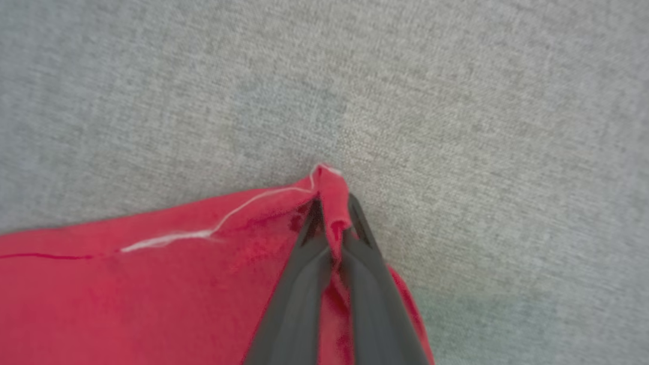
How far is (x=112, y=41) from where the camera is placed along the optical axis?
0.250 feet

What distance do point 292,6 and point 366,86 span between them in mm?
29

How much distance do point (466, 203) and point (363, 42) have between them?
5.6 cm

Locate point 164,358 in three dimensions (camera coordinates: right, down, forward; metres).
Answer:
(-0.052, 0.057, 0.096)

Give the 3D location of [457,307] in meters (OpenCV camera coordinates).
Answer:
(0.043, 0.041, 0.096)

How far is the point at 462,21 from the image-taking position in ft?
0.26

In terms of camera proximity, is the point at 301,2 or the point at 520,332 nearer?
the point at 301,2

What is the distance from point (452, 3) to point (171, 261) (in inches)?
4.28

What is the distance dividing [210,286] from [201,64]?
2.60 inches

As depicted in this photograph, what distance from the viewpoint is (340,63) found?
0.08 metres

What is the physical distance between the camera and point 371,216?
8.9cm

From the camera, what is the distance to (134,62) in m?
0.08

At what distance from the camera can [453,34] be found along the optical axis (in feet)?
0.26

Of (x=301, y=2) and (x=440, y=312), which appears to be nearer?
(x=301, y=2)

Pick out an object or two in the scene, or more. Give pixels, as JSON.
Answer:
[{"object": "garment", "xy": [120, 306]}]

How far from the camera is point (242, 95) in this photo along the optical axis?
8.0cm

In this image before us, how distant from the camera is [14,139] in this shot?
0.266ft
